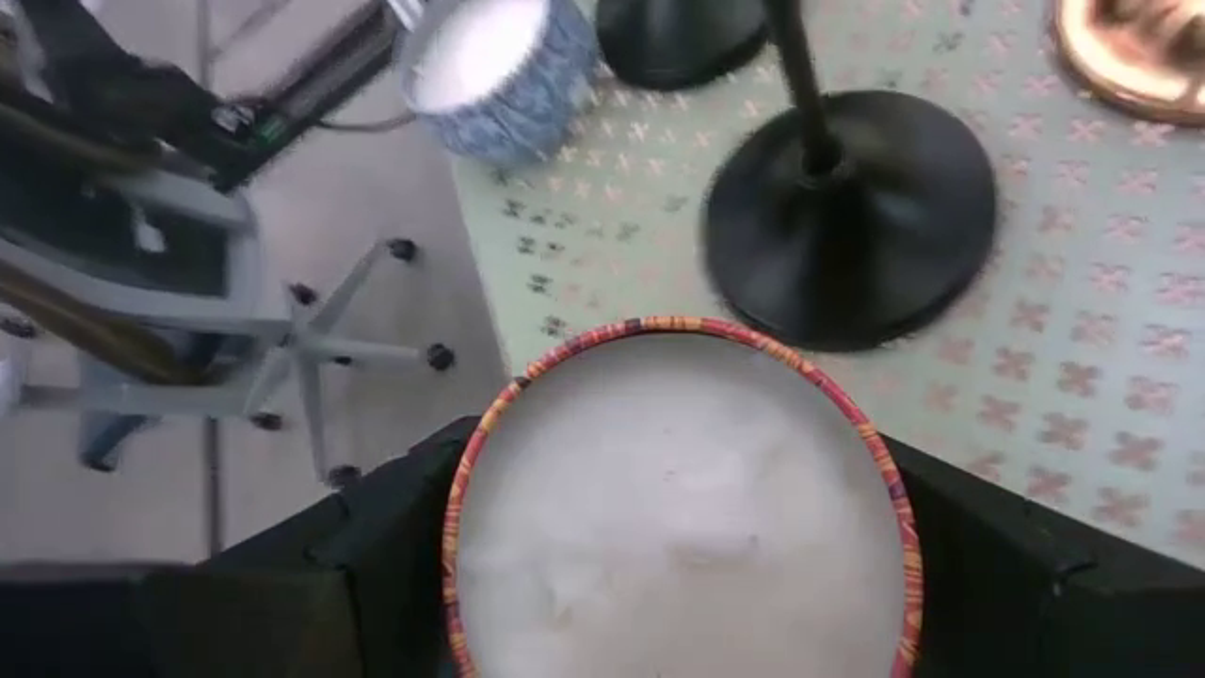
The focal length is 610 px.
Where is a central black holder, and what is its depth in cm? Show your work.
Pixel: (850, 215)
Endpoints: (732, 154), (995, 232)
Size in pixels = √((995 - 732)² + (232 - 154)²) = 274 px
Real size ≈ 6.4 cm
Distance = focal length × real size / size in pixels = 610 × 6.4 / 274 = 14.2 cm
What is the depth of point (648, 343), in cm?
8.2
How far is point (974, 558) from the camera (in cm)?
6.9
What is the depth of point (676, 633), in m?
0.072
